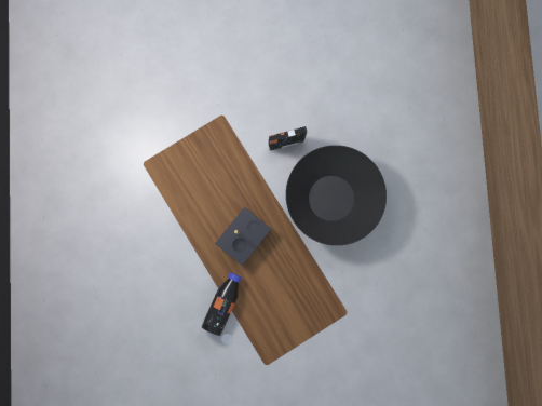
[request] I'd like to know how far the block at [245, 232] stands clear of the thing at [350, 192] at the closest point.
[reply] about 6.1 cm
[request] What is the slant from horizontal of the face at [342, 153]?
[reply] about 56°
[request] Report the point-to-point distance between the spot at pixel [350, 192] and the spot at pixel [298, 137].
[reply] about 18.6 cm
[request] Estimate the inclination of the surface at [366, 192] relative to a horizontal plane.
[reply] about 50°
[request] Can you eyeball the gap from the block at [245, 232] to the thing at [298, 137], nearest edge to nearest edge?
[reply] about 15.1 cm
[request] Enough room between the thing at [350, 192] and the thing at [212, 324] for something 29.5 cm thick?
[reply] no
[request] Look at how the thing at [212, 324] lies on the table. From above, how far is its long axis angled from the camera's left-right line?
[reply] about 66°
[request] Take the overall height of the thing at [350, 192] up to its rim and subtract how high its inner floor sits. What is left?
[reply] about 7.8 cm
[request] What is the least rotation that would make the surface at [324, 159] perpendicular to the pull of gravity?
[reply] about 53°
